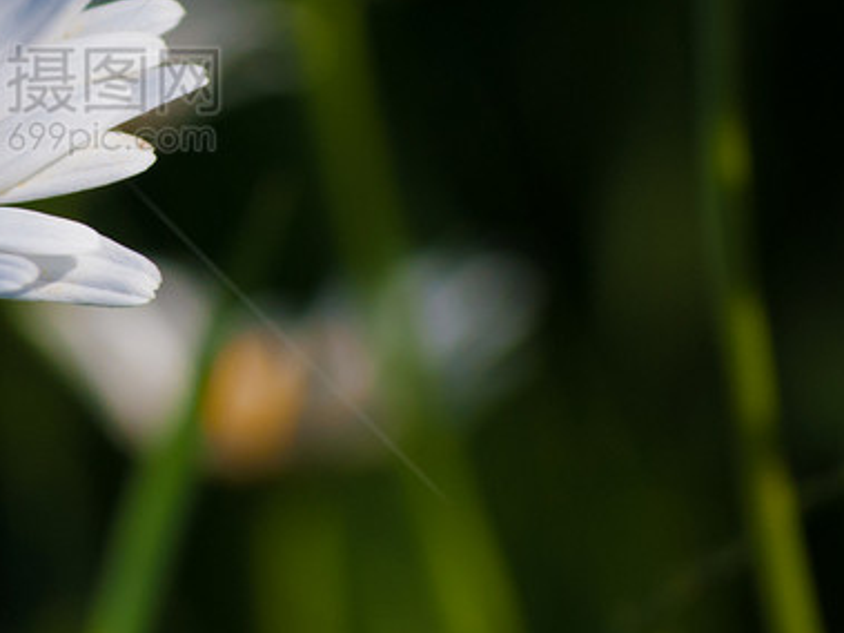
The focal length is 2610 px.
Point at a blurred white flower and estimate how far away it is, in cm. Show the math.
Location: (297, 362)
Opposite edges: (70, 380), (524, 339)
Size in pixels = √((524 − 70)² + (380 − 339)²) = 456 px
Actual size ≈ 3.7 cm
Depth = focal length × actual size ÷ size in pixels = 2610 × 3.7 ÷ 456 = 21.2 cm
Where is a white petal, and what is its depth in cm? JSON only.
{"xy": [34, 145], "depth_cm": 12.7}
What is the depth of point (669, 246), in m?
0.238
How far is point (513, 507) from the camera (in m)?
0.224
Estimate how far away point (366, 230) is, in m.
0.180
